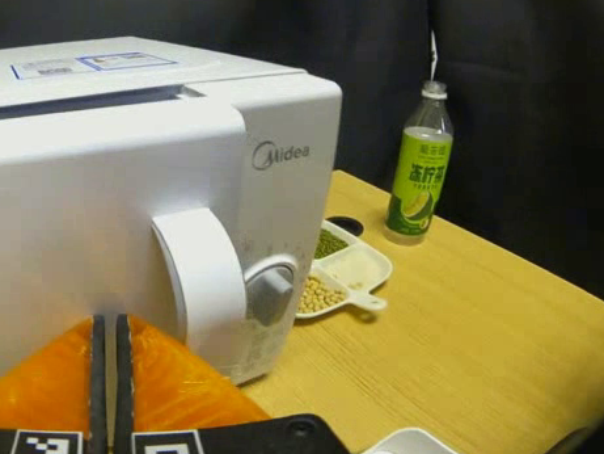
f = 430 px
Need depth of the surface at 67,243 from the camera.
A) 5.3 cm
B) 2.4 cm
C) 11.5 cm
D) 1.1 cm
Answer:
C
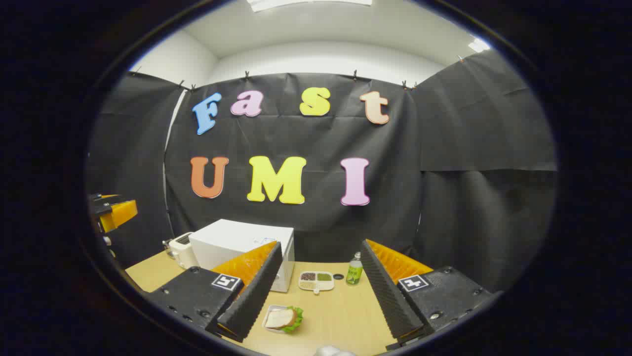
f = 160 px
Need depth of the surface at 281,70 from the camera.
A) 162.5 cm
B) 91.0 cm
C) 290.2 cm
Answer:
B
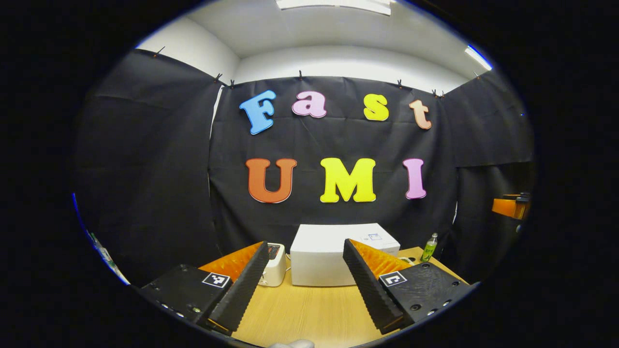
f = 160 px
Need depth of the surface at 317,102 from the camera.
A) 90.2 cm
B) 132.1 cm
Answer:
A
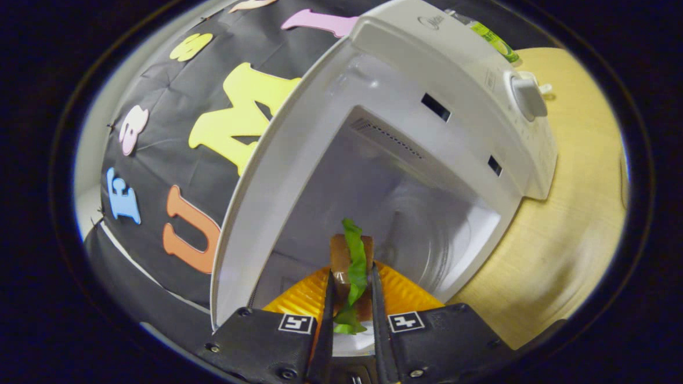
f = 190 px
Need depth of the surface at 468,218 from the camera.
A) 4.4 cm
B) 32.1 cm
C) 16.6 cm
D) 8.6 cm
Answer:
C
